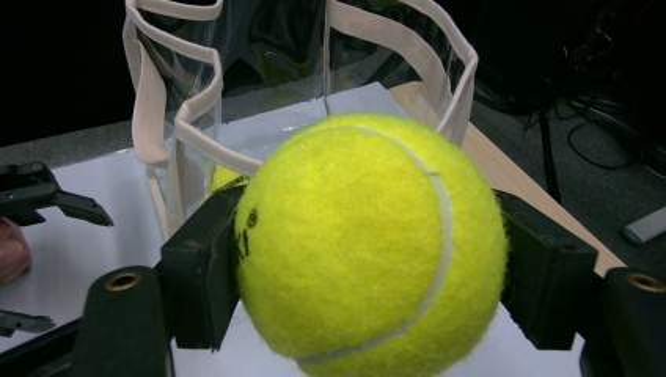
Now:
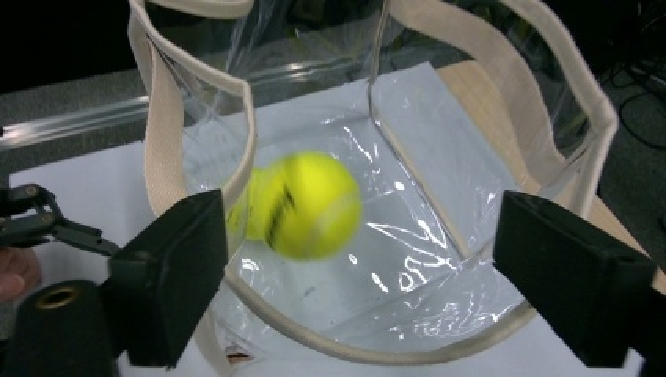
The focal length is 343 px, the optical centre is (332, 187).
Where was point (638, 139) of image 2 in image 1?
[588, 161]
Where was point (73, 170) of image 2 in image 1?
[63, 176]
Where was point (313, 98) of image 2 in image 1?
[280, 112]
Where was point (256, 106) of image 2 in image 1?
[230, 119]
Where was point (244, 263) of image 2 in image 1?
hidden
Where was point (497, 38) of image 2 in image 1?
[409, 33]
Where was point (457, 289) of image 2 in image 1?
hidden
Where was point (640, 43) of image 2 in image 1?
[574, 81]
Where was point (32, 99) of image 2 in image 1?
[16, 157]
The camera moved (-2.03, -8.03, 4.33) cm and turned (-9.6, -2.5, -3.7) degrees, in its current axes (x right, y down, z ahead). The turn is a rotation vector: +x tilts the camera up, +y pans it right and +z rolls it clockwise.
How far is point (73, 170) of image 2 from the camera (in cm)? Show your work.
In image 1: (63, 176)
Lens distortion: small
With the camera's turn undone = (63, 176) rotated by (9.6, 2.5, 3.7) degrees = (84, 102)
Shift in y = 102 - 170 = -68 px
Pixels from centre = 102 - 187 = -85 px
Depth = (focal length · move down - pixels from centre · move ahead) / shift = (343 · (-8.03) - (-85) · 4.33) / (-68) = (-2754.29 - (-368.05)) / (-68) = -2386.24 / (-68) = 35.1 cm
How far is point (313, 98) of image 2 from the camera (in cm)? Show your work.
In image 1: (280, 112)
Lens distortion: small
With the camera's turn undone = (280, 112) rotated by (9.6, 2.5, 3.7) degrees = (300, 47)
Shift in y = 47 - 98 = -51 px
Pixels from centre = 47 - 187 = -140 px
Depth = (focal length · move down - pixels from centre · move ahead) / shift = (343 · (-8.03) - (-140) · 4.33) / (-51) = (-2754.29 - (-606.2)) / (-51) = -2148.09 / (-51) = 42.1 cm
